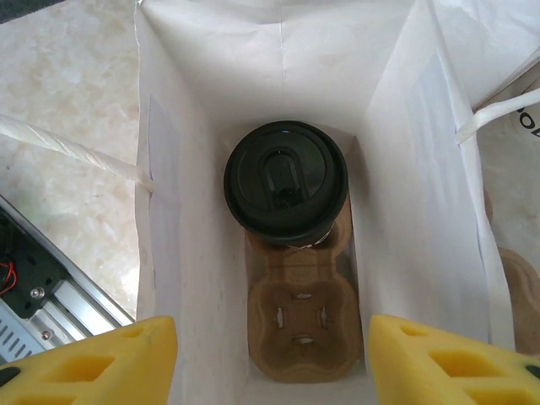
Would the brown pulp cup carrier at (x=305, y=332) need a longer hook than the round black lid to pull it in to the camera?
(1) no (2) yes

2

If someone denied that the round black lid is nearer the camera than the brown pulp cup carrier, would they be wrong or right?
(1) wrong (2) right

1

